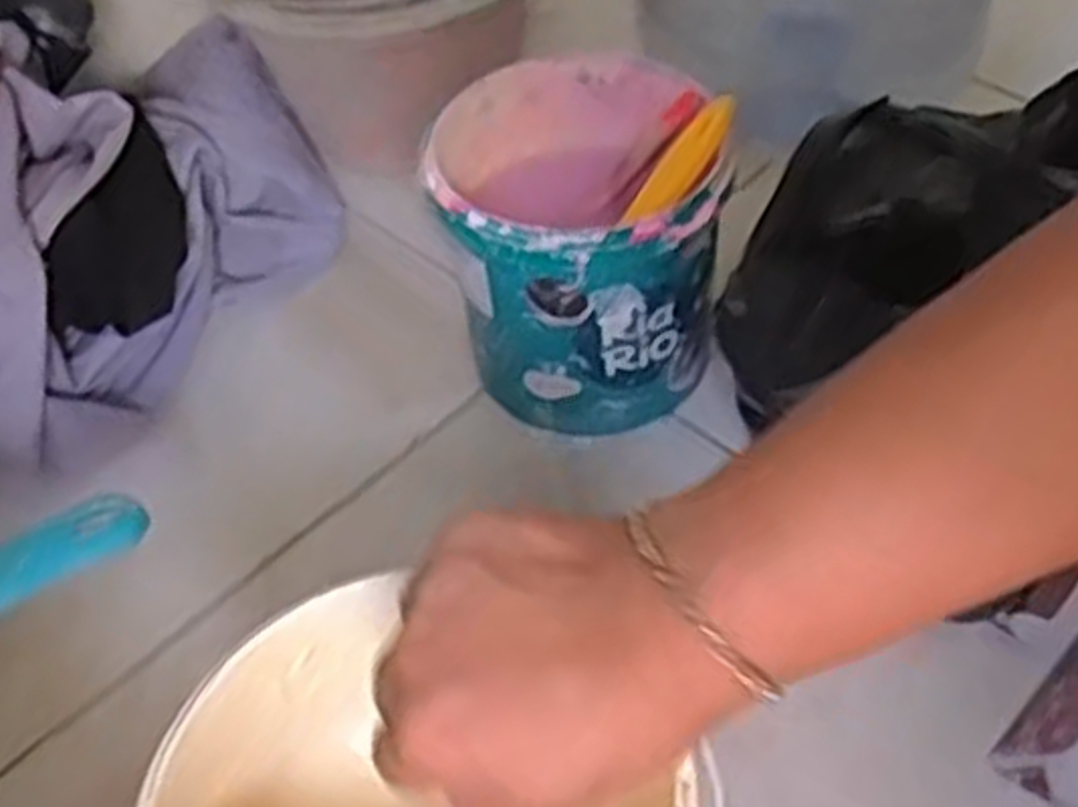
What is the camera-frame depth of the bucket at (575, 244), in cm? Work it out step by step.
Edges: (578, 56), (575, 436)
Actual size across the line of sight ≈ 21.8 cm
Size in the image = √((578 - 575)² + (436 - 56)²) = 380 px
Focal length ≈ 1300 px
Distance from the camera = focal length × actual size / size in the image = 1300 × 21.8 / 380 = 74.6 cm
